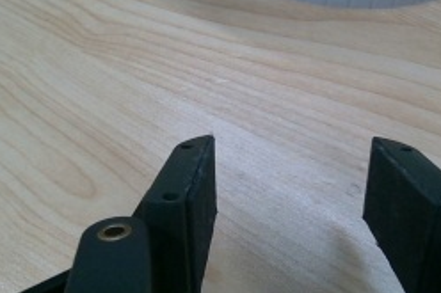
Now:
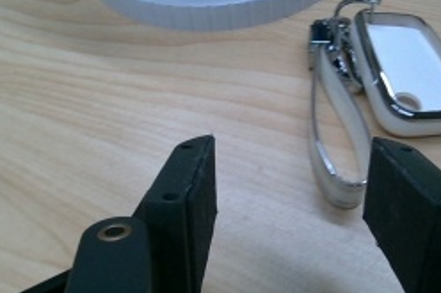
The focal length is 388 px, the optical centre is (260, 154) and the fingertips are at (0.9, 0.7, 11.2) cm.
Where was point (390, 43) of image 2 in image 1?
out of view
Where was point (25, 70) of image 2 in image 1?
[137, 32]
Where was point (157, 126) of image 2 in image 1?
[292, 113]
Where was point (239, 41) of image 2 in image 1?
[380, 23]
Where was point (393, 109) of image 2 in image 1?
out of view
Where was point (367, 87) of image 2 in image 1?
out of view
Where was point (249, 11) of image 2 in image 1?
out of view
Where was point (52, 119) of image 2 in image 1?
[170, 92]
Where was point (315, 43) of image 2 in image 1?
out of view
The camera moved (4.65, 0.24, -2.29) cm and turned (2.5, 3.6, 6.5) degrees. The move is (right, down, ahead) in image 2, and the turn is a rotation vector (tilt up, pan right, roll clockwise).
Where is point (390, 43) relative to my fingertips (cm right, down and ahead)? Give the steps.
Same point in image 1: out of view, so can't triangulate
Depth by eye ≈ 17.4 cm
Right of the camera = (x - centre x) * depth / focal length = (390 - 260) * 17.4 / 388 = 5.8 cm
Down from the camera = (y - centre y) * depth / focal length = (43 - 154) * 17.4 / 388 = -5.0 cm
Offset = (right, down, depth) - fingertips = (5.8, -5.0, 17.4) - (0.9, 0.7, 11.2) = (4.9, -5.7, 6.2) cm
Would the fingertips close on that exact spot? no
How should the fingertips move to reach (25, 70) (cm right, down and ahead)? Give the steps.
Same point in image 1: (137, 32)
Lens distortion: small
Corrected for the turn = (137, 32) rotated by (-2.5, -3.6, -6.5) degrees = (99, 64)
Disparity in x = 99 - 25 = 74 px
Pixels from centre = 99 - 260 = -161 px
Depth = (focal length * move right - pixels from centre * move ahead) / disparity = (388 * 4.65 - (-161) * (-2.29)) / 74 = (1804.2 - 368.69) / 74 = 1435.51 / 74 = 19.4 cm
Right of the camera = (x - centre x) * depth / focal length = (25 - 260) * 19.4 / 388 = -11.8 cm
Down from the camera = (y - centre y) * depth / focal length = (70 - 154) * 19.4 / 388 = -4.2 cm
Offset = (right, down, depth) - fingertips = (-11.8, -4.2, 19.4) - (0.9, 0.7, 11.2) = (-12.7, -4.9, 8.2) cm
Would the fingertips close on that exact spot? no
